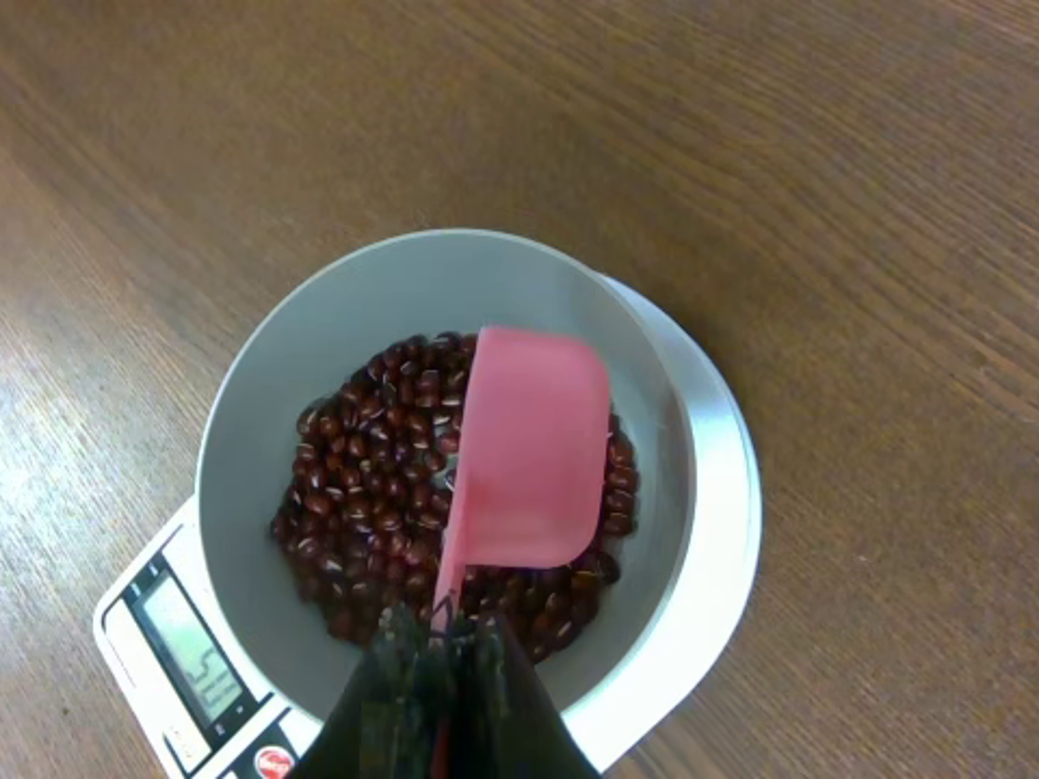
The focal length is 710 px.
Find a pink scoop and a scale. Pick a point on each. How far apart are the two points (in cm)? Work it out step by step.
Pink scoop: pixel (535, 425), depth ≈ 12.5 cm
Scale: pixel (228, 732), depth ≈ 23.1 cm
Difference in the image plane ≈ 14.0 cm
Depth difference = 23.1 − 12.5 = 10.6 cm
Distance = √(difference in the image plane² + depth difference²) = √(14.0² + 10.6²) = 17.6 cm
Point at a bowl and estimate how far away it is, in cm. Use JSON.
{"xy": [444, 280], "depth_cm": 19.1}
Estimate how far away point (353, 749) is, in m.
0.058
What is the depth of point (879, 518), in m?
0.210
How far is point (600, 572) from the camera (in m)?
0.186
